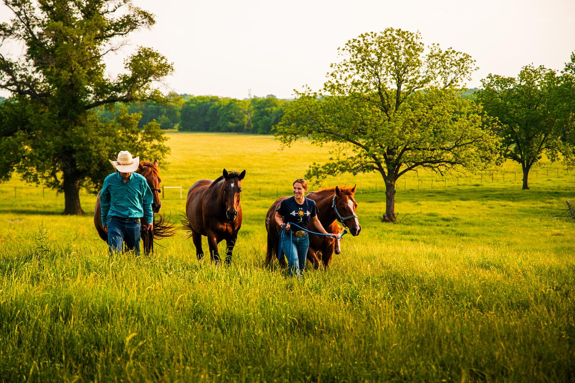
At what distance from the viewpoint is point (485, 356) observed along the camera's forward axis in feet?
27.0

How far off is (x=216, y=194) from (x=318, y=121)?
34854 millimetres

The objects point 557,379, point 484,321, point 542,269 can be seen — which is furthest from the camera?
point 542,269

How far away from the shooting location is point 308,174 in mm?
52031

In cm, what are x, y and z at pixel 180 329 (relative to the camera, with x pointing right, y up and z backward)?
(-117, -152, -930)

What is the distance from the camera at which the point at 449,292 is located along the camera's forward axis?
13133 millimetres

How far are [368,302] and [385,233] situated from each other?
1452 inches

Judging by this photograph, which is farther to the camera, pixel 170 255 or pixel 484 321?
pixel 170 255

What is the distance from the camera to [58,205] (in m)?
66.2

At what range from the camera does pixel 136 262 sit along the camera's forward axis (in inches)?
571

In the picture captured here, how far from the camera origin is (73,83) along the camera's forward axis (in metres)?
52.8

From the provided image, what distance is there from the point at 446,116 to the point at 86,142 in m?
21.6

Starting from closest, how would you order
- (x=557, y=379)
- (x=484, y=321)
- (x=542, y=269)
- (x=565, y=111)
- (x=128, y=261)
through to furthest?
(x=557, y=379) → (x=484, y=321) → (x=128, y=261) → (x=542, y=269) → (x=565, y=111)

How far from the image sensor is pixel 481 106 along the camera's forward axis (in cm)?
5219

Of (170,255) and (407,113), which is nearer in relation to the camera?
(170,255)

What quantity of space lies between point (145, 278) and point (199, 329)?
133 inches

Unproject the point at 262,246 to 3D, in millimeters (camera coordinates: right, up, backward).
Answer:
(-808, -1779, -27484)

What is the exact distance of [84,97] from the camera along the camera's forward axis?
5409 cm

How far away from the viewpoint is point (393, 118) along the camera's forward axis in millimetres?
48344

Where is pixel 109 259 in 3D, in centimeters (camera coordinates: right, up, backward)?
(-296, -114, -1414)

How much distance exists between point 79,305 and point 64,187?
48162 millimetres

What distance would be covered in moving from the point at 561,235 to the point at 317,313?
36.9 meters

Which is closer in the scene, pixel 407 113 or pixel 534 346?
pixel 534 346
